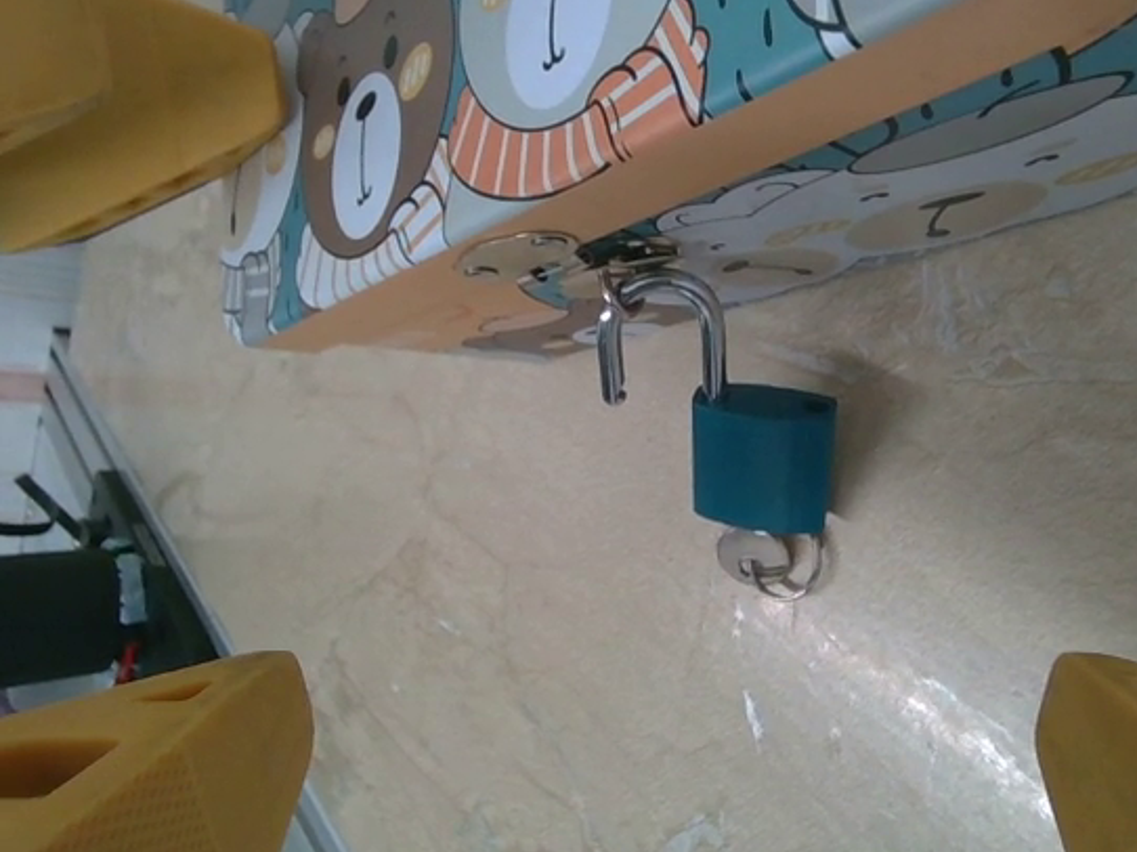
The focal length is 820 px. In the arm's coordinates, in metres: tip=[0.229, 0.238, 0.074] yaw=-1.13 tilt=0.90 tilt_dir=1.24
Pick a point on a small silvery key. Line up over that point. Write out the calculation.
Small silvery key: pixel (773, 563)
Spot straight below the gripper: (922, 638)
Offset right in the image ≈ -0.030 m
Offset up in the image ≈ 0.011 m
Image right, in the arm's axes = (cos(yaw), sin(yaw)) = (cos(-1.13), sin(-1.13)) = (0.427, -0.904)
Image up, in the arm's axes = (-sin(yaw), cos(yaw)) = (0.904, 0.427)
Move = offset right * image right + offset up * image up = -0.030 * (0.427, -0.904) + 0.011 * (0.904, 0.427) = (-0.003, 0.032) m
Target = tip + move = (0.229, 0.238) + (-0.003, 0.032) = (0.226, 0.270) m
Length of the move = sqrt((-0.003)^2 + 0.032^2) = 0.032 m
Lined up before moving (within 0.02 m)? 0.032 >= 0.02, so no
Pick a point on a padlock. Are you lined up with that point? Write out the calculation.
Padlock: pixel (762, 458)
Spot straight below the gripper: (922, 638)
Offset right in the image ≈ -0.016 m
Offset up in the image ≈ 0.030 m
Image right, in the arm's axes = (cos(yaw), sin(yaw)) = (cos(-1.13), sin(-1.13)) = (0.427, -0.904)
Image up, in the arm's axes = (-sin(yaw), cos(yaw)) = (0.904, 0.427)
Move = offset right * image right + offset up * image up = -0.016 * (0.427, -0.904) + 0.030 * (0.904, 0.427) = (0.020, 0.027) m
Target = tip + move = (0.229, 0.238) + (0.020, 0.027) = (0.249, 0.265) m
Length of the move = sqrt(0.020^2 + 0.027^2) = 0.034 m
Lined up (within 0.02 m)? 0.034 >= 0.02, so no
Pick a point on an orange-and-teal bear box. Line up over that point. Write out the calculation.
Orange-and-teal bear box: pixel (840, 43)
Spot straight below the gripper: (922, 638)
Offset right in the image ≈ 0.032 m (as if seen from straight overhead; perspective puts the point's pixel left of the landing spot)
Offset up in the image ≈ 0.061 m
Image right, in the arm's axes = (cos(yaw), sin(yaw)) = (cos(-1.13), sin(-1.13)) = (0.427, -0.904)
Image up, in the arm's axes = (-sin(yaw), cos(yaw)) = (0.904, 0.427)
Move = offset right * image right + offset up * image up = 0.032 * (0.427, -0.904) + 0.061 * (0.904, 0.427) = (0.069, -0.003) m
Target = tip + move = (0.229, 0.238) + (0.069, -0.003) = (0.298, 0.235) m
Length of the move = sqrt(0.069^2 + (-0.003)^2) = 0.069 m
Lined up before moving (within 0.02 m)? 0.069 >= 0.02, so no
